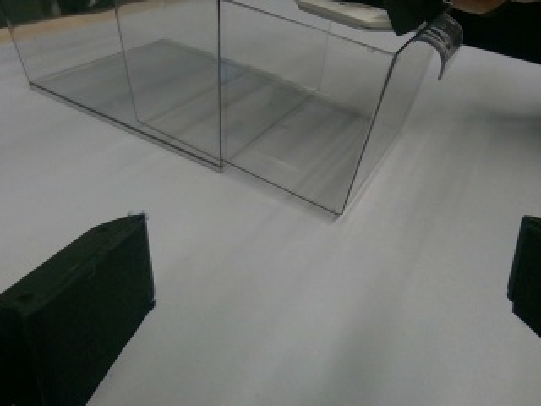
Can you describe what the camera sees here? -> A clear plastic container with thin, see-through walls sits on a pale, smooth surface. Two dark gripper fingers reach in from the left and right edges, and a whitish object and some dark shapes are partly visible at the top.
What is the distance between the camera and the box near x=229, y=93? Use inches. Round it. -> About 8 in
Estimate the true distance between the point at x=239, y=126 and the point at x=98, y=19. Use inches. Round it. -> About 4 in
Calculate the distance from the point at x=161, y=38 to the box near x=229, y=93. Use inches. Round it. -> About 2 in
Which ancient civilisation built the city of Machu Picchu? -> The Inca built Machu Picchu in the 15th century.
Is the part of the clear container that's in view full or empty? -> It looks empty.
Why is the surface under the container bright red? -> It isn't red; it's whitish grey.
